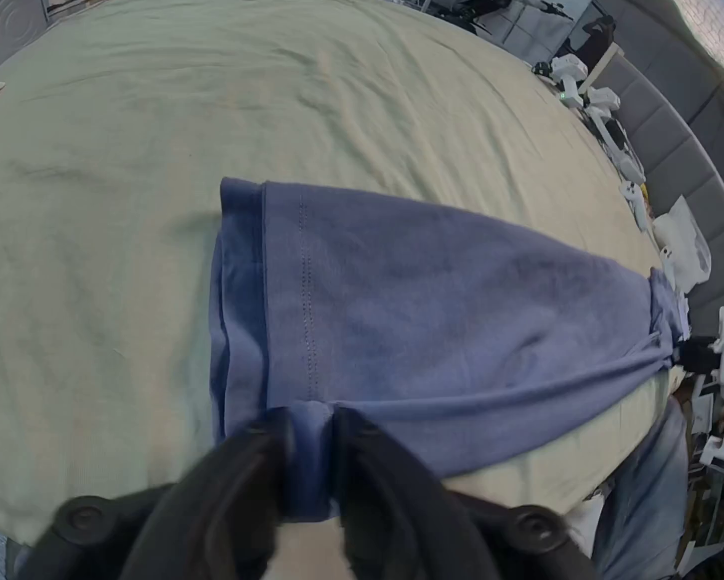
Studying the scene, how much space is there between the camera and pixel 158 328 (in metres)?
0.105

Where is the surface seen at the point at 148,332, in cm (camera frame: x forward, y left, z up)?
(10.2, 9.6, -2.0)

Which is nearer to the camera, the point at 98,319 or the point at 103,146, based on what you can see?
the point at 98,319

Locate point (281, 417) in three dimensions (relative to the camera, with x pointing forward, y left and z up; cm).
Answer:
(9.4, 2.8, -4.7)

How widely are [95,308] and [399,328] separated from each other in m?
0.154

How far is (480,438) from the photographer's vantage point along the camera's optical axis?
140mm

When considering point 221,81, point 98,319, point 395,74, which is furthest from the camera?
point 395,74

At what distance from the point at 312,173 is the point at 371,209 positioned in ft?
0.148

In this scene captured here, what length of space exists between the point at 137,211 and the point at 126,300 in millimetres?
53

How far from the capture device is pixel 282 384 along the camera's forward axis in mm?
113

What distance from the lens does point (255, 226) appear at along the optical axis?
0.137 m

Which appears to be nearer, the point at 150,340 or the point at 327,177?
the point at 150,340

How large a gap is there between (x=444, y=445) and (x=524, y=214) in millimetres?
209

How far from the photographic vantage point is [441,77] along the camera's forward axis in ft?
1.026

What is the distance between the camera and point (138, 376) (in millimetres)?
95

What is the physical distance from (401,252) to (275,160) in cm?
9.7

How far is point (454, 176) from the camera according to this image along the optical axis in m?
0.213

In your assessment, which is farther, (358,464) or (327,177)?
(327,177)

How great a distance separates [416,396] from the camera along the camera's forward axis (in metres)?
0.133

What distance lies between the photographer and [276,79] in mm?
200

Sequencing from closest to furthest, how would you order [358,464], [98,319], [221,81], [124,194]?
[358,464] < [98,319] < [124,194] < [221,81]

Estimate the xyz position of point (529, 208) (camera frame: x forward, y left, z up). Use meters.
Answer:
(0.242, -0.165, 0.077)

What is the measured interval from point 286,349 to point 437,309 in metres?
0.084
